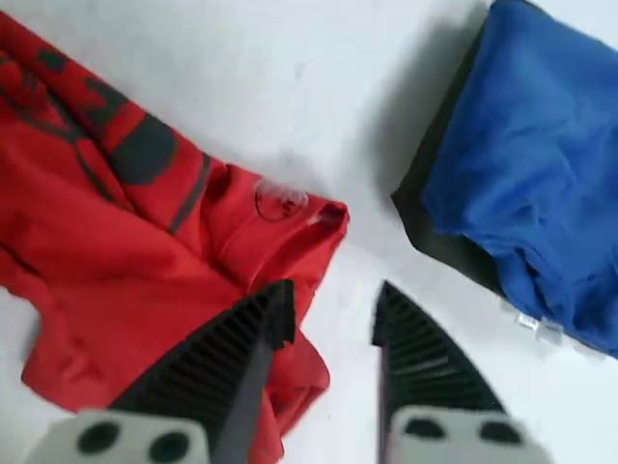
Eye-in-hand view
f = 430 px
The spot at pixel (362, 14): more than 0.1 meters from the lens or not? Yes.
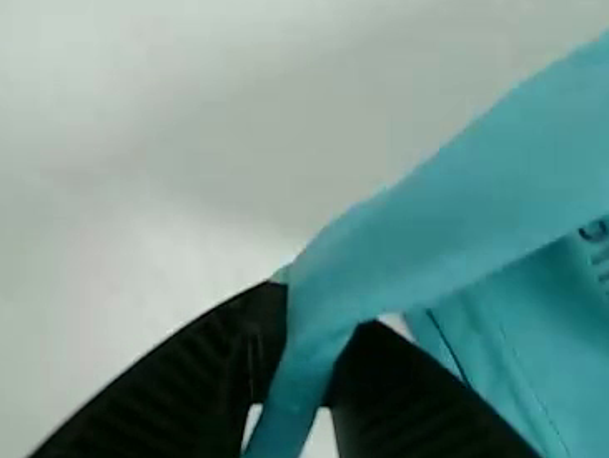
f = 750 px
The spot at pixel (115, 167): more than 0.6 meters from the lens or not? No.
